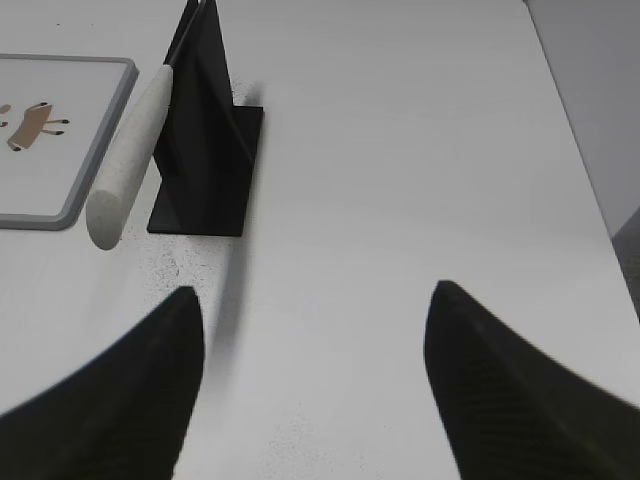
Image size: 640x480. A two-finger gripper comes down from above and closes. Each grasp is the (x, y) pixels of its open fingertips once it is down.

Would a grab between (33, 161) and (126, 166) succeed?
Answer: No

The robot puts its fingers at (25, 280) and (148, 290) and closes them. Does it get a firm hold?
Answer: No

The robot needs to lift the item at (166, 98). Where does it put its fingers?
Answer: [[108, 143], [199, 146]]

